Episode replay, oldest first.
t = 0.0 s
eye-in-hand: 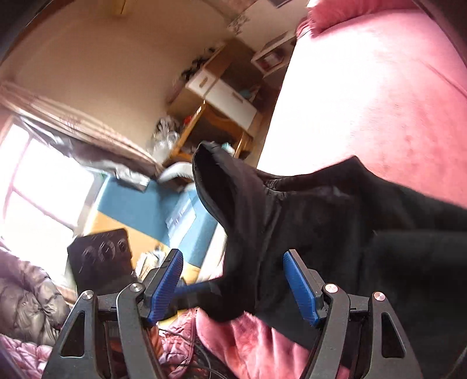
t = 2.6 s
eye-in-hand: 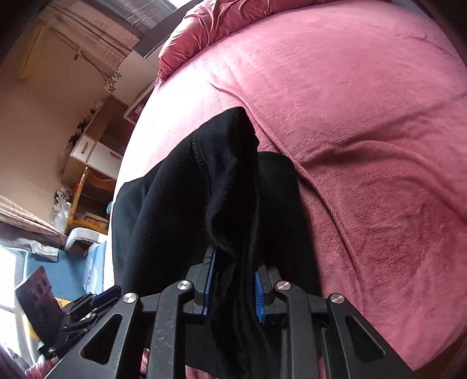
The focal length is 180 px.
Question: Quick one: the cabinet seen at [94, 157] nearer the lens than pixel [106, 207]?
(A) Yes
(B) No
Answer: (A) Yes

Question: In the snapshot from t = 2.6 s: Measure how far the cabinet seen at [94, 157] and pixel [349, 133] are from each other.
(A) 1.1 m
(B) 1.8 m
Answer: (B) 1.8 m

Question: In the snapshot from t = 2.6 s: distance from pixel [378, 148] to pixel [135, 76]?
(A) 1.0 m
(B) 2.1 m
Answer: (B) 2.1 m

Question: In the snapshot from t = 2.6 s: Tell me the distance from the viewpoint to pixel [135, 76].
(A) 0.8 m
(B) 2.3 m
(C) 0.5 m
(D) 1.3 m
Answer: (D) 1.3 m

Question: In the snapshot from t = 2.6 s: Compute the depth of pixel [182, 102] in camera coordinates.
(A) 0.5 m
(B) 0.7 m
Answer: (A) 0.5 m

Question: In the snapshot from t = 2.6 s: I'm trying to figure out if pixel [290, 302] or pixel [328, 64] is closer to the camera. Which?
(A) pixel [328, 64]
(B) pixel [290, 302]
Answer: (B) pixel [290, 302]

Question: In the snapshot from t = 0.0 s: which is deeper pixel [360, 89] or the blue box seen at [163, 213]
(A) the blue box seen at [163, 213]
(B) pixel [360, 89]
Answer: (A) the blue box seen at [163, 213]

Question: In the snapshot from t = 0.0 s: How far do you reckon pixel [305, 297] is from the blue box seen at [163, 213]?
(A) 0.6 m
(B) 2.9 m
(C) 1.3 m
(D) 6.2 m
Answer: (C) 1.3 m

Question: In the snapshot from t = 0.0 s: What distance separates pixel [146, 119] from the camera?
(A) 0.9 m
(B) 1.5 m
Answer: (B) 1.5 m

